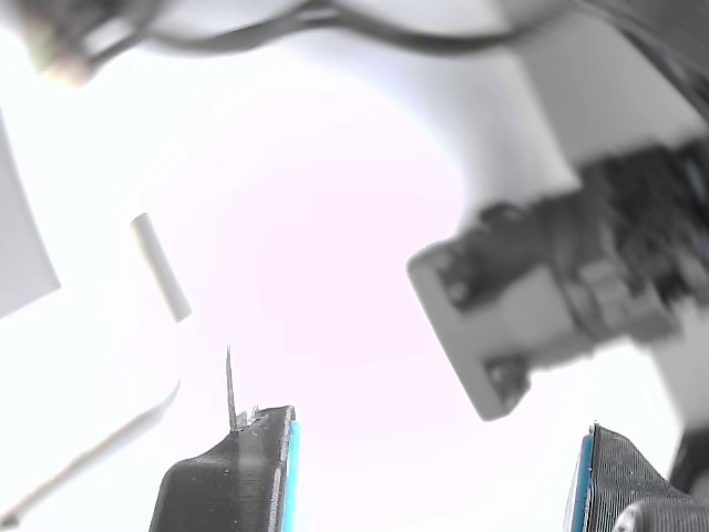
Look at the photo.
less depth (the spot at pixel <514, 104> vs the spot at pixel <350, 221>) ... The spot at pixel <350, 221>.
measured depth of the spot at pixel <450, 218> ... 703 mm.
d(the spot at pixel <669, 385>, the spot at pixel <514, 104>) ... 425 mm.
the spot at pixel <299, 186> z distance from camera ... 579 mm.
depth to the spot at pixel <476, 114> ... 821 mm.
the spot at pixel <682, 407> distance to camera ... 939 mm.
